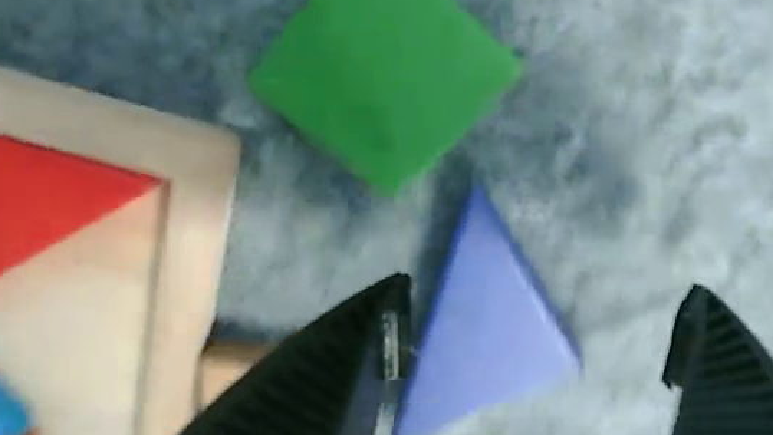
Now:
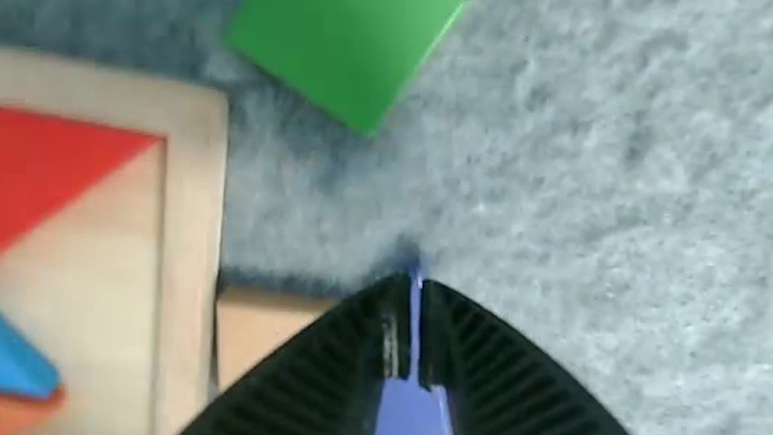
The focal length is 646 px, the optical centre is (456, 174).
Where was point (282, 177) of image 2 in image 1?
[293, 229]
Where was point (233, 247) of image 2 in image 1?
[232, 297]
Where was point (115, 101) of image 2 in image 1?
[118, 138]
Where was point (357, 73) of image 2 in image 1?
[392, 135]
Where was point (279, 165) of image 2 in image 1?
[291, 218]
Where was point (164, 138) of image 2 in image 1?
[168, 180]
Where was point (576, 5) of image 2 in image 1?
[634, 80]
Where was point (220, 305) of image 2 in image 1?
[214, 359]
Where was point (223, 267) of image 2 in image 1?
[220, 318]
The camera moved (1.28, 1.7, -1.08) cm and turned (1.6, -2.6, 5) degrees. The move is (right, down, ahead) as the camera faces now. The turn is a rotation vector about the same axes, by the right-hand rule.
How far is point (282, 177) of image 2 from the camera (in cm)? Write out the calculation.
Match in image 1: (293, 229)
Lens distortion: small
With the camera's turn undone = (293, 229) rotated by (-1.6, 2.6, -5) degrees = (330, 259)
Parallax in y = 259 - 177 = 82 px
Pixels from centre = 259 - 174 = 85 px
Depth = (focal length · move down - pixels from centre · move ahead) / parallax = (646 · 1.7 - 85 · (-1.08)) / 82 = (1098.2 - (-91.8)) / 82 = 1190 / 82 = 14.5 cm
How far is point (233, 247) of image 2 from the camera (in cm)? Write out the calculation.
Match in image 1: (232, 297)
Lens distortion: small
With the camera's turn undone = (232, 297) rotated by (-1.6, 2.6, -5) degrees = (275, 332)
Parallax in y = 332 - 247 = 85 px
Pixels from centre = 332 - 174 = 158 px
Depth = (focal length · move down - pixels from centre · move ahead) / parallax = (646 · 1.7 - 158 · (-1.08)) / 85 = (1098.2 - (-170.64)) / 85 = 1268.84 / 85 = 14.9 cm
